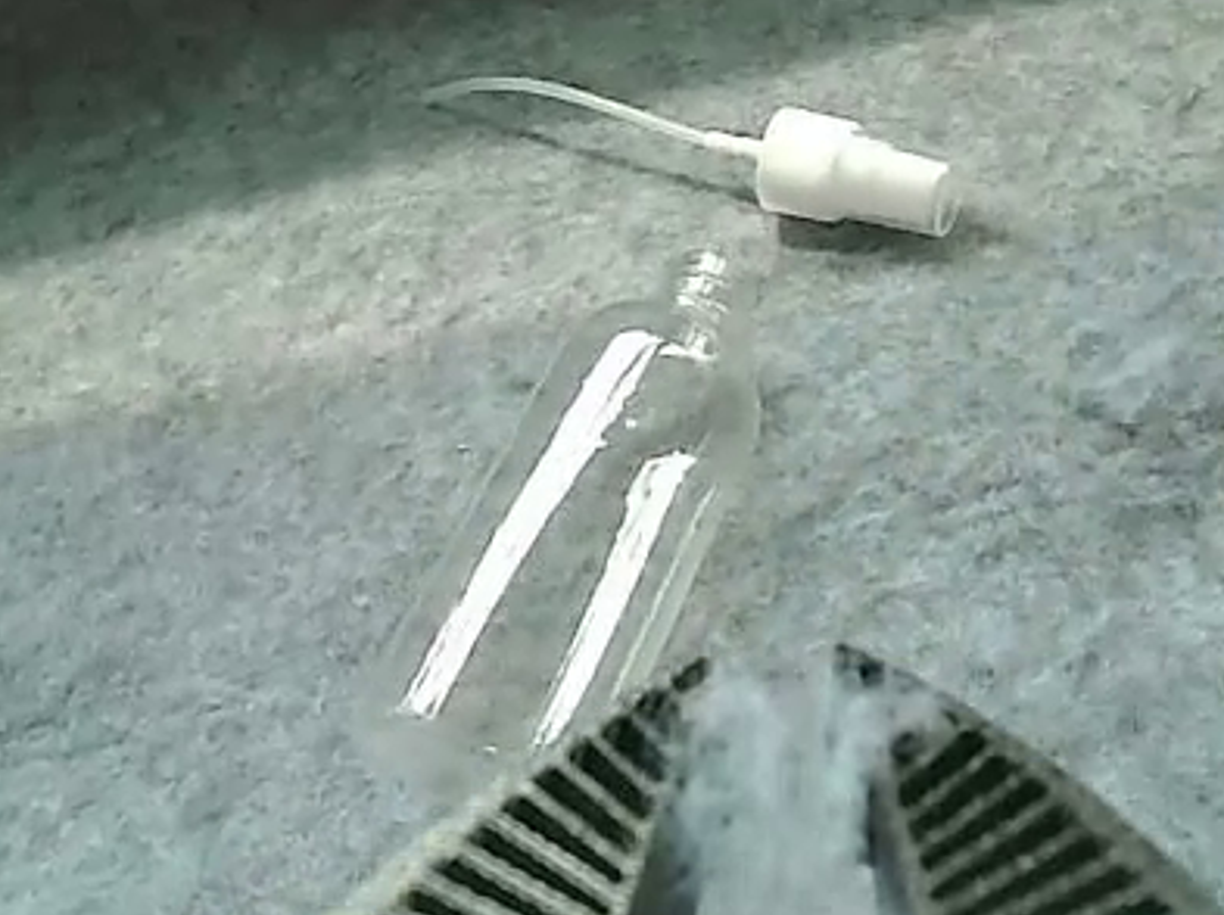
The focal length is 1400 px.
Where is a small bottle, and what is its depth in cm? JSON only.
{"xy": [546, 614], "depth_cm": 24.3}
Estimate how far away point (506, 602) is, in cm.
23.0
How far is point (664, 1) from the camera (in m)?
0.369
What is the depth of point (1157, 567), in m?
0.254
